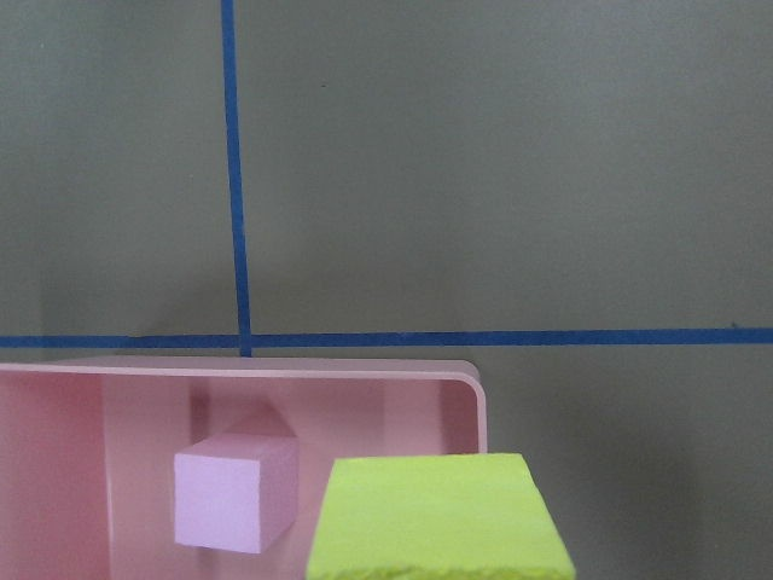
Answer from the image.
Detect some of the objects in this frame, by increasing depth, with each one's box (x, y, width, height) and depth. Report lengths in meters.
- pink cube: [174, 433, 124, 120], 0.361 m
- pink plastic bin: [0, 356, 487, 224], 0.442 m

